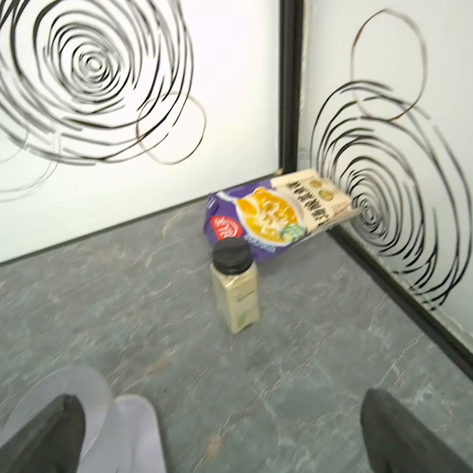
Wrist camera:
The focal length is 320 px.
The snack packet at (279,212) sits on which side of the fingers, left or right? Answer: right
I need the distance from the fingertips to the capped bottle at (234,294). (Unit: meters) Leave out the unit. Answer: 0.244
0.7m forward along the gripper axis — would that still leave it short of the snack packet at (279,212)? Answer: no
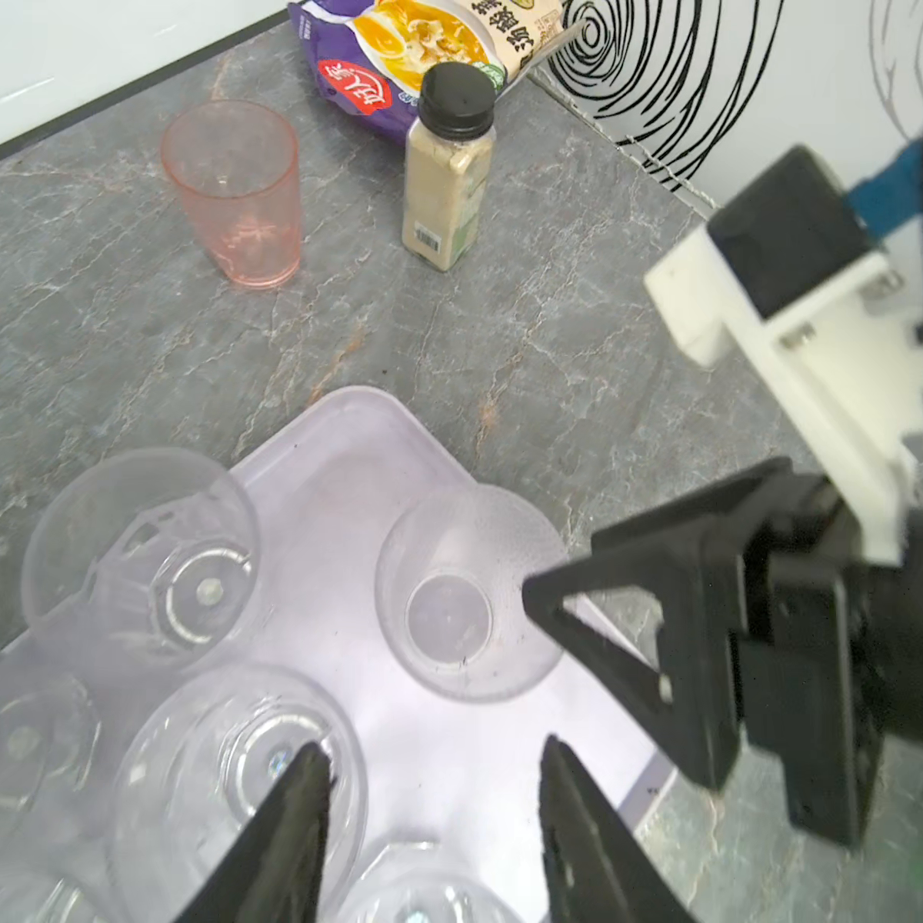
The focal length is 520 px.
The tray at (342,448) sits on which side of the fingers, left or right? Answer: left
I need the distance from the fingertips to the bottle at (449,176). (Unit: meters) Leave out the unit. Answer: 0.296
0.37m forward along the gripper axis — would that still leave it short of the tray at (342,448)? Answer: no
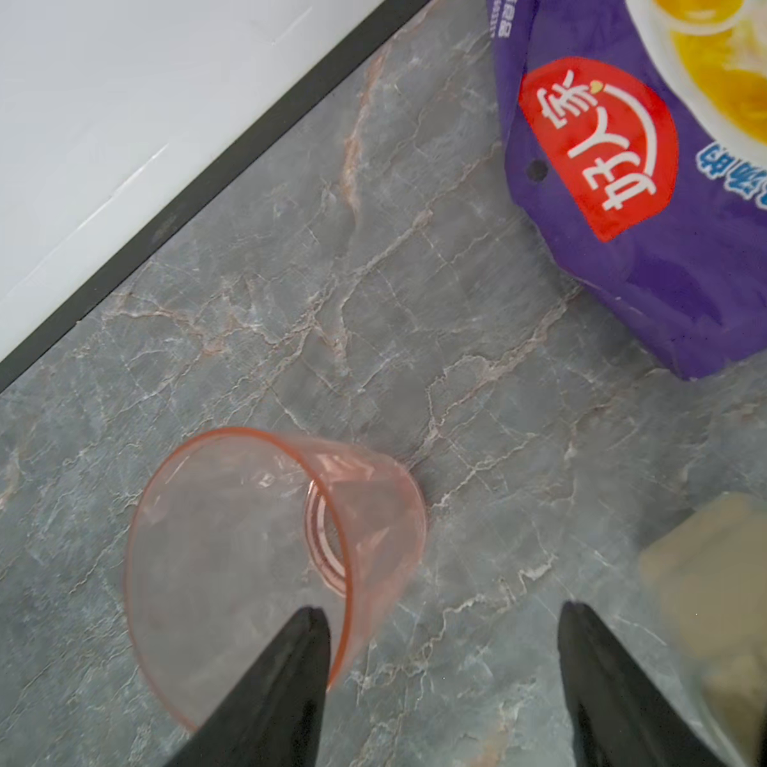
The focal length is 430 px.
The purple snack bag at (739,199) sits on which side of the fingers, left or right? Answer: right
0.053m forward along the gripper axis — would that still leave it short of the purple snack bag at (739,199)? Answer: yes
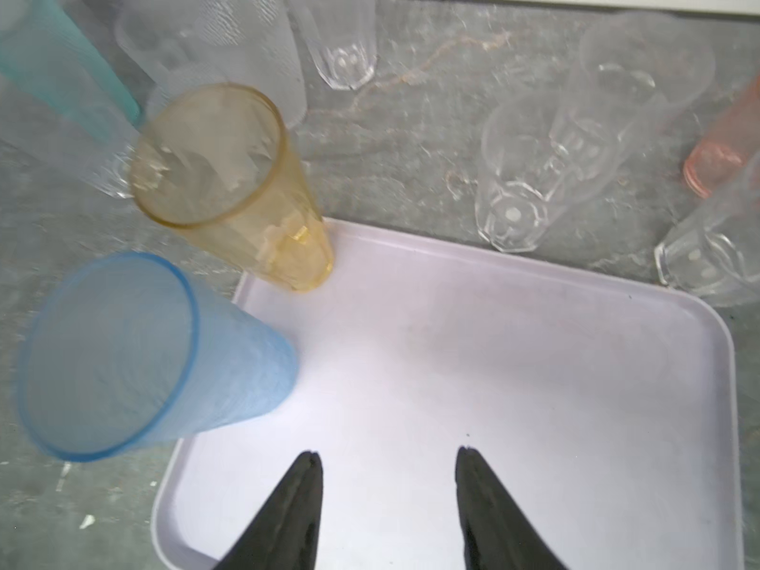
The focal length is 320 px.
The bare tray at (533,369) sits on which side of the fingers, left or right? Answer: right
0.21m forward along the gripper axis — would that still leave it short of the bare tray at (533,369)? Answer: no
